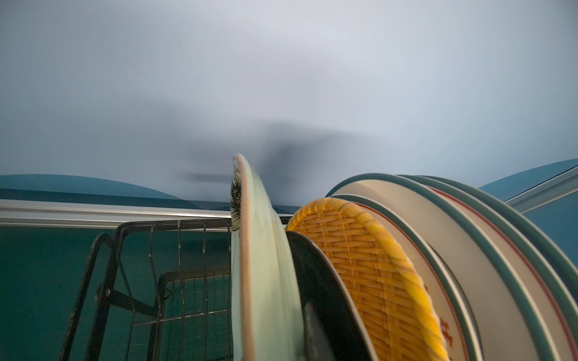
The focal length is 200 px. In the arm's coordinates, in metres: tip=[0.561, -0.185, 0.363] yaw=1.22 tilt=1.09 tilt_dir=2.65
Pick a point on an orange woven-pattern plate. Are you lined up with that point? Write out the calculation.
Orange woven-pattern plate: pixel (369, 265)
Going straight down, the gripper lands at: (283, 317)
Error right in the picture ≈ 0.056 m
Error up in the picture ≈ 0.028 m
Picture right, in the arm's axes = (cos(yaw), sin(yaw)) = (cos(1.22), sin(1.22)) = (0.344, 0.939)
Picture up, in the arm's axes = (-sin(yaw), cos(yaw)) = (-0.939, 0.344)
Move = error right * picture right + error up * picture up = 0.056 * (0.344, 0.939) + 0.028 * (-0.939, 0.344) = (-0.007, 0.062) m
New position = tip + move = (0.561, -0.185) + (-0.007, 0.062) = (0.554, -0.123) m
Length of the move = sqrt((-0.007)^2 + 0.062^2) = 0.062 m
Lined up (within 0.02 m)? 0.062 >= 0.02, so no
